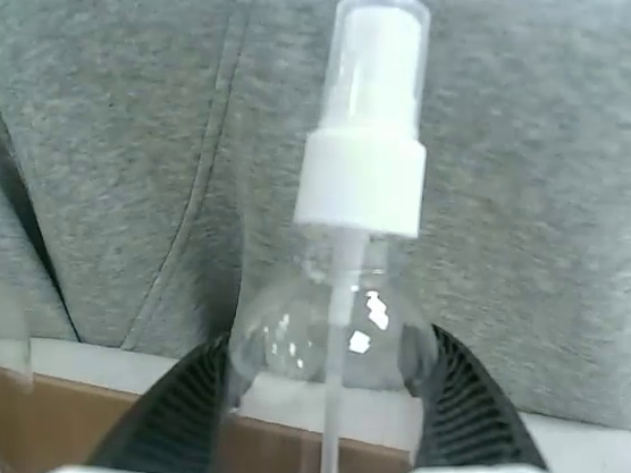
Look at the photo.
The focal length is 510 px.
From the camera, how far is point (218,298)?
(a) 10.9 in
(b) 7.8 in
Answer:
a
I need to know: is point (210,264) over 23 in from the camera?
(a) No
(b) Yes
Answer:
a
distance point (549,359) and point (577,395)
Answer:
1.0 in.
What's the straight distance from point (218,298) over to point (64,313)?
(a) 2.9 in
(b) 4.1 in
Answer:
b
I need to know: is point (185,344) over 8 in from the camera?
(a) Yes
(b) No
Answer:
a
How far are point (185,344) and point (210,264) from each other?
(a) 2.4 in
(b) 1.2 in
Answer:
a
